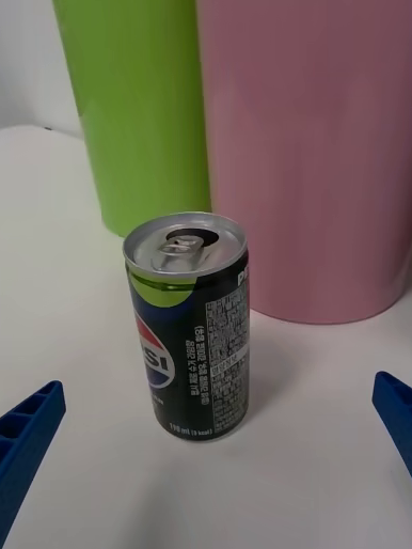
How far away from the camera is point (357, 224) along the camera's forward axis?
0.776ft

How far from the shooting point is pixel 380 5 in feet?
0.57

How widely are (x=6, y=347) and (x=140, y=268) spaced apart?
170 mm

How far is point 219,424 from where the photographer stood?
0.20 m

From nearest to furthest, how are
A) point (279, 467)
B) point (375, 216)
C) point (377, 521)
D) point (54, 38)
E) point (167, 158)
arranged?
point (377, 521), point (279, 467), point (375, 216), point (167, 158), point (54, 38)

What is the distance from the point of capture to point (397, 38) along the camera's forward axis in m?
0.18

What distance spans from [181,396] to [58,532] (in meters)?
0.08

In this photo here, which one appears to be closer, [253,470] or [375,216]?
[253,470]

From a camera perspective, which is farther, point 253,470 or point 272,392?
point 272,392

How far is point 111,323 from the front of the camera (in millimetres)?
296

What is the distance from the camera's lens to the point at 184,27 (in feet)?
0.95

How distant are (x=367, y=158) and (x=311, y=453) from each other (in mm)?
151

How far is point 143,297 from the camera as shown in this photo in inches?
6.61

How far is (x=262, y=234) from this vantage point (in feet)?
0.85

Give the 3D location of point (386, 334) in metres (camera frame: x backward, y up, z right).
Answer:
(-0.268, -0.039, 0.117)

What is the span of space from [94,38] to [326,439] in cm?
30.3

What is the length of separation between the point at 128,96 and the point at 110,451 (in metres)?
0.25

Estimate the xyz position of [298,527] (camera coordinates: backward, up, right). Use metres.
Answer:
(-0.175, -0.106, 0.039)

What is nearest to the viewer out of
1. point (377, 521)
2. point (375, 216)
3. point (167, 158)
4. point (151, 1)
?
point (377, 521)

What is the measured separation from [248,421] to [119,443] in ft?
0.22

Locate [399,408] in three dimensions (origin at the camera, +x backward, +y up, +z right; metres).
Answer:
(-0.125, -0.041, 0.059)

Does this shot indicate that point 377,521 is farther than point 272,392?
No

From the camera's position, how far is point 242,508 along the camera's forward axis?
7.22 inches
